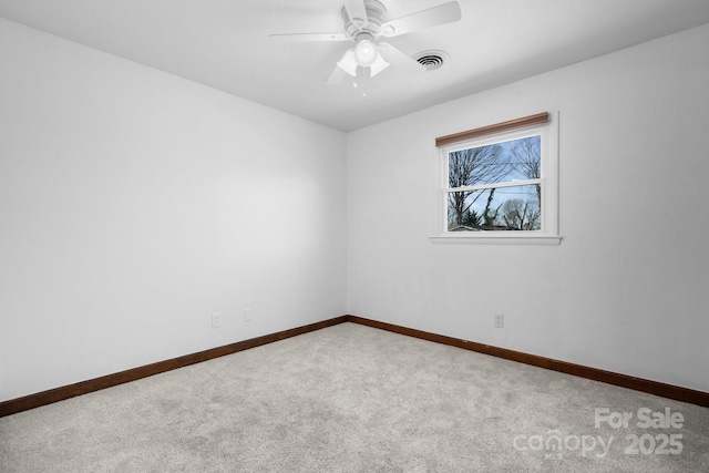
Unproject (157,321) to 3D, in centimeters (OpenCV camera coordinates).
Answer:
(-160, 69, 281)

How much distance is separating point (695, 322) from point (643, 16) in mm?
1977

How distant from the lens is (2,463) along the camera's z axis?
1.65 meters

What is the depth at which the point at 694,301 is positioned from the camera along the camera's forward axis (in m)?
2.26

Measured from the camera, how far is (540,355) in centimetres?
290

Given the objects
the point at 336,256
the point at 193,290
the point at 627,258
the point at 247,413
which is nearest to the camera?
the point at 247,413

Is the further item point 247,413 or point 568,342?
point 568,342

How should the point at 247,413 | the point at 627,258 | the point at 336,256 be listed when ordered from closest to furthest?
the point at 247,413 < the point at 627,258 < the point at 336,256

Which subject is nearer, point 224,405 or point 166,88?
point 224,405

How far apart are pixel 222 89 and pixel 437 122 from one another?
2127 millimetres

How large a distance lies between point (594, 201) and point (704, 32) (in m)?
1.20

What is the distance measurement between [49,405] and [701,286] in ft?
14.1

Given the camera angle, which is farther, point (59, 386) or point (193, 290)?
point (193, 290)

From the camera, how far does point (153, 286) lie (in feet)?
9.13

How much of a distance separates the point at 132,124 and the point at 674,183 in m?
3.92

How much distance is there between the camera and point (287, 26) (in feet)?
7.34

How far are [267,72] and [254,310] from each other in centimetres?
221

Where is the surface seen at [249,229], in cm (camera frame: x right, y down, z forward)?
(-105, -7, 345)

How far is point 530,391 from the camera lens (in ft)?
7.89

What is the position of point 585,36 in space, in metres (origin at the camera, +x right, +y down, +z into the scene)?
(1.56, -1.36, 2.34)

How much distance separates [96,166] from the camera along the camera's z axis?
2494 millimetres

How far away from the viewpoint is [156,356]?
2.79 meters

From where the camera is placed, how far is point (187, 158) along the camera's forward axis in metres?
2.99
